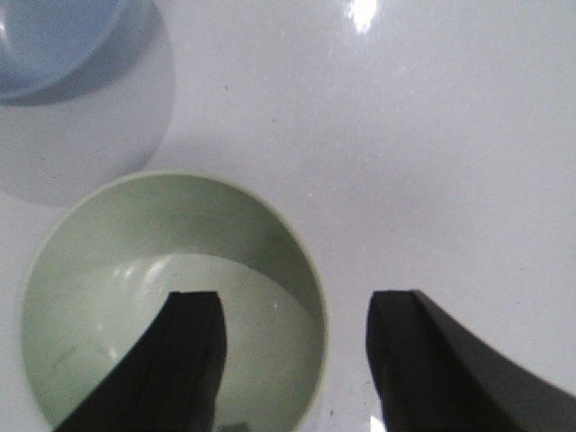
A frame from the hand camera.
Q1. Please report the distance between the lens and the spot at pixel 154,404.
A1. 7.6 centimetres

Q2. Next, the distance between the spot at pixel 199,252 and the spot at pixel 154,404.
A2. 16.2 centimetres

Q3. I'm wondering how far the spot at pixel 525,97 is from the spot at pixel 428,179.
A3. 6.5 centimetres

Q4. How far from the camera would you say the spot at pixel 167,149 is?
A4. 24.9 centimetres

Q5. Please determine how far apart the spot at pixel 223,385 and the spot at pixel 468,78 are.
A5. 20.3 centimetres

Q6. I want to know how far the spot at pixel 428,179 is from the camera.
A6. 23.4 centimetres

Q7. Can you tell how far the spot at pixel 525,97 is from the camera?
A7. 23.4 centimetres

